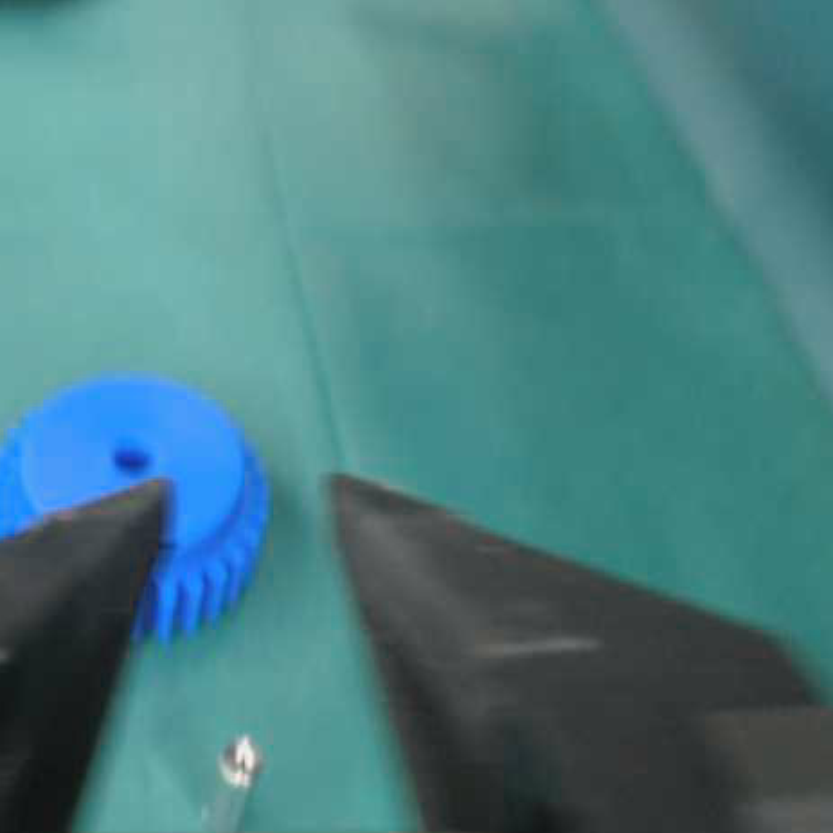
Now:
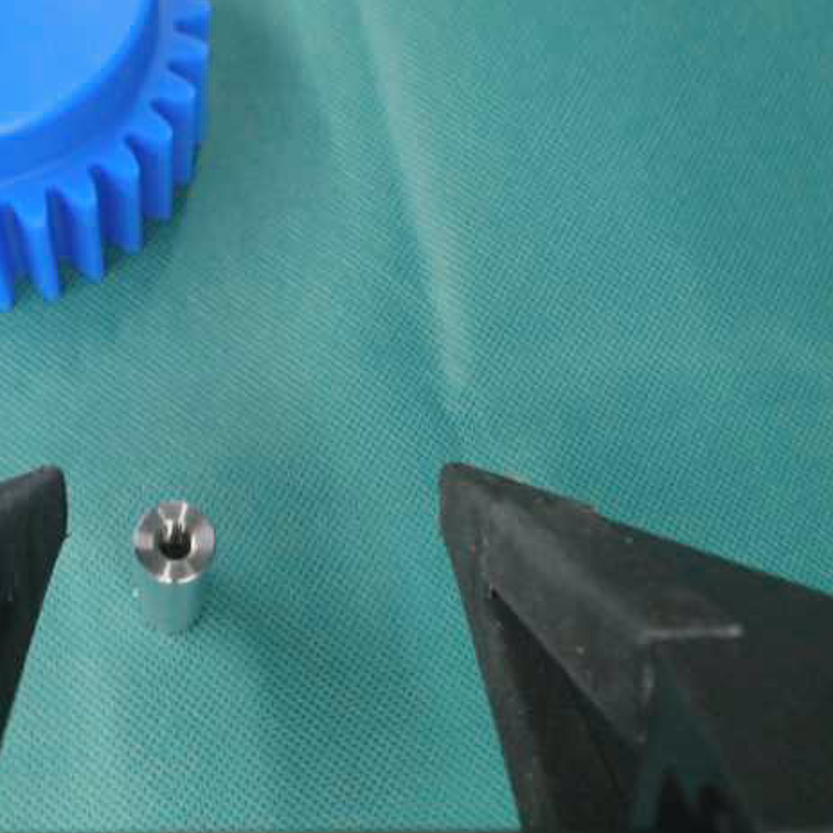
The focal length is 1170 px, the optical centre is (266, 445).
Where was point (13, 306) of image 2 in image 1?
[142, 642]
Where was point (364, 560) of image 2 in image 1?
[338, 803]
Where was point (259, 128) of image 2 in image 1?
[286, 555]
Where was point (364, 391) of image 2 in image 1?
[341, 706]
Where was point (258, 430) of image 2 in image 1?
[279, 725]
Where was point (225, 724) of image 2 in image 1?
out of view
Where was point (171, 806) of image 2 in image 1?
out of view
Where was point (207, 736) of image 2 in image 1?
out of view
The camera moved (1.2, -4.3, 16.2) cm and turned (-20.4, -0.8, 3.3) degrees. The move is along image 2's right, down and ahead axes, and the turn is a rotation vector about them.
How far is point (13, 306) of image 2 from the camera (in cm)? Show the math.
In image 1: (142, 642)
Lens distortion: small
With the camera's turn undone = (142, 642) rotated by (20.4, 0.8, -3.3) degrees = (158, 228)
Parallax in x = 158 - 13 = 145 px
Pixels from centre = 158 - 266 = -108 px
Depth = (focal length * move right - pixels from centre * move ahead) / parallax = (1170 * 1.2 - (-108) * 16.2) / 145 = (1404 - (-1749.6)) / 145 = 3153.6 / 145 = 21.7 cm
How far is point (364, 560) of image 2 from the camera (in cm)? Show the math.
In image 1: (338, 803)
Lens distortion: small
With the camera's turn undone = (338, 803) rotated by (20.4, 0.8, -3.3) degrees = (359, 371)
Parallax in y = 371 - 560 = -189 px
Pixels from centre = 371 - 445 = -74 px
Depth = (focal length * move down - pixels from centre * move ahead) / parallax = (1170 * (-4.3) - (-74) * 16.2) / (-189) = (-5031 - (-1198.8)) / (-189) = -3832.2 / (-189) = 20.3 cm
